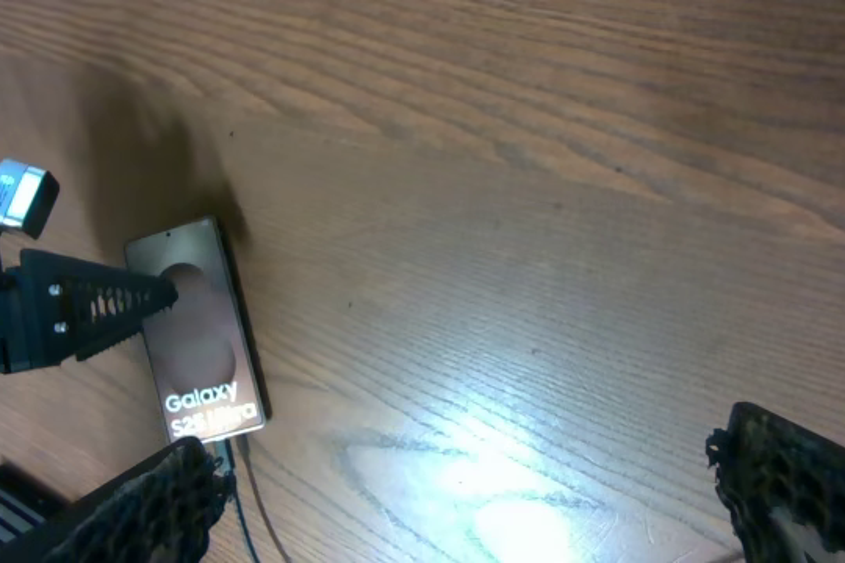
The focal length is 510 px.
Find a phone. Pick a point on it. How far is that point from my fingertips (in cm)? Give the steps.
Where the fingertips would meet: pixel (447, 465), depth ≈ 9.5 cm
Phone: pixel (197, 343), depth ≈ 37.7 cm
Forward = object depth − fingertip depth = 37.7 − 9.5 = 28.2 cm
Right of the fingertips ≈ -18.7 cm
Down from the fingertips ≈ 1.3 cm
Total distance = √(forward² + right² + down²) = √(28.2² + (-18.7)² + 1.3²) = 33.9 cm
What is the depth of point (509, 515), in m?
0.32
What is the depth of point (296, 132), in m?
0.36
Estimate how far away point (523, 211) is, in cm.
30.8
